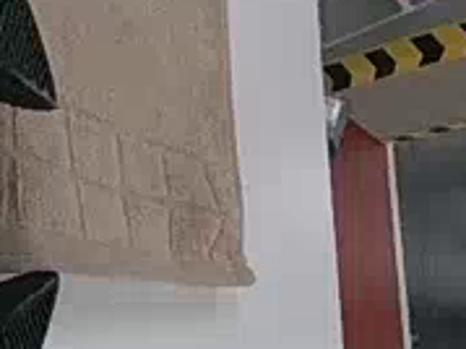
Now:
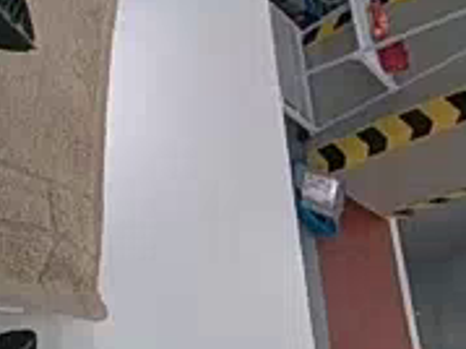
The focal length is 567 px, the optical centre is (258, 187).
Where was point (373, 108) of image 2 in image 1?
[385, 28]
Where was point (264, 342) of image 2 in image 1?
[294, 269]
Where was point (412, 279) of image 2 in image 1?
[403, 206]
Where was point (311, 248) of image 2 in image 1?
hidden
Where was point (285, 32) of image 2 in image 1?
out of view
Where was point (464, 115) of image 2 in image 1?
out of view
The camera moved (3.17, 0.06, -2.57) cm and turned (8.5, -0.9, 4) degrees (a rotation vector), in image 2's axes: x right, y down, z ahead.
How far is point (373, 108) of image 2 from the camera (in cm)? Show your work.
Match in image 1: (385, 28)
Lens distortion: small
Without the rotation = (385, 28) rotated by (-8.5, 0.9, -4) degrees = (382, 107)
Parallax in x = 382 − 373 = 9 px, too small to triangulate
Depth by eye ≈ 228.0 cm
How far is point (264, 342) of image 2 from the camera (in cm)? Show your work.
Match in image 1: (294, 269)
Lens distortion: small
Without the rotation = (294, 269) rotated by (-8.5, 0.9, -4) degrees = (313, 354)
Parallax in x = 313 − 264 = 49 px
Pixels from centre = 313 − 258 = 55 px
Depth = (focal length × move right − pixels from centre × move ahead) / parallax = (567 × 3.17 − 55 × (-2.57)) / 49 = (1797.39 − (-141.35)) / 49 = 1938.74 / 49 = 39.6 cm
